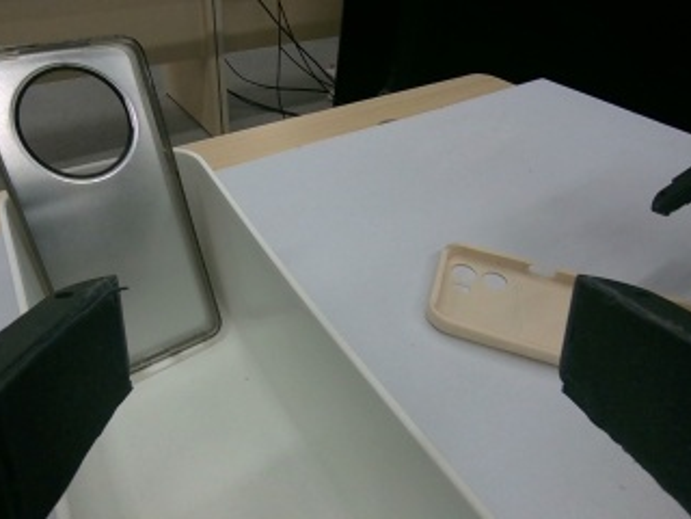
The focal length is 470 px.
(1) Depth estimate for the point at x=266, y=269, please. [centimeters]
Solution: ~19.2cm
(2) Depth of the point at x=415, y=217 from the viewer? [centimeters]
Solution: ~38.4cm
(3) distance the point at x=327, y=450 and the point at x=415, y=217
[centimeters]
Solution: ~22.6cm
